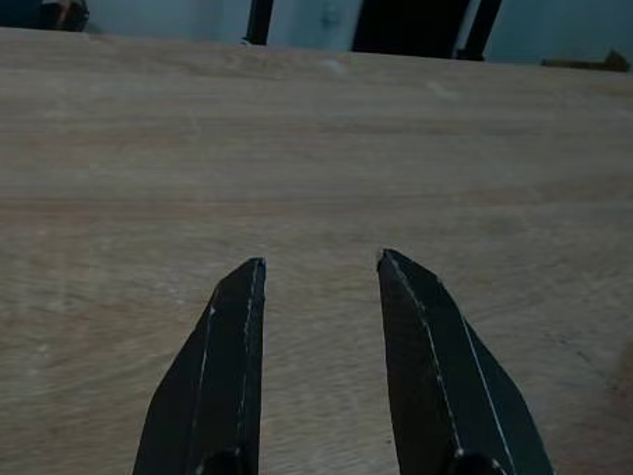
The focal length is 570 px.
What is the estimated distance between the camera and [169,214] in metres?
0.276

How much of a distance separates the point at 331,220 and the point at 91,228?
0.121 metres

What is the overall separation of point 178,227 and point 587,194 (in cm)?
27.8

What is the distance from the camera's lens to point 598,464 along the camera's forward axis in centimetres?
21.1

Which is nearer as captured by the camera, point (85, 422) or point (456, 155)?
point (85, 422)

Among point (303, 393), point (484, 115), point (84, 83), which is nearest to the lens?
point (303, 393)

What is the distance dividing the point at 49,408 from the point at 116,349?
0.103ft

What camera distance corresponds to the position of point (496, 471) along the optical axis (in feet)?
0.218

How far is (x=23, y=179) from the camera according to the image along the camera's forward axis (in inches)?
10.69

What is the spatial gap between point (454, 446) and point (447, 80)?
0.505 meters

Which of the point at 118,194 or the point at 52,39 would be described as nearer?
the point at 118,194

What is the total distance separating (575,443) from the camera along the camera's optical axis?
216mm

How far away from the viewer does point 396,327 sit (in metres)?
0.099

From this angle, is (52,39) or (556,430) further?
(52,39)

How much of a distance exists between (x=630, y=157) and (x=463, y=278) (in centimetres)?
26.5

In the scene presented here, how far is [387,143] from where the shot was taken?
0.394 metres

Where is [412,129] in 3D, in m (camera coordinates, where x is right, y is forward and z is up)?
(0.071, 0.424, 0.081)

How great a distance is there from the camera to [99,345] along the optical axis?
0.203 meters

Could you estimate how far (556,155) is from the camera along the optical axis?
43.7cm

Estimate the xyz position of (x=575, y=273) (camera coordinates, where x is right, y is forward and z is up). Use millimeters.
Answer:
(136, 311, -18)

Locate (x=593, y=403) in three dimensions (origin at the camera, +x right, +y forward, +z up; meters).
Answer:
(0.108, 0.235, -0.065)

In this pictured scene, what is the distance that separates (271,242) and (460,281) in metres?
0.094

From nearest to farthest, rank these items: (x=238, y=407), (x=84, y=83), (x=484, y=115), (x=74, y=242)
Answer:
(x=238, y=407)
(x=74, y=242)
(x=84, y=83)
(x=484, y=115)
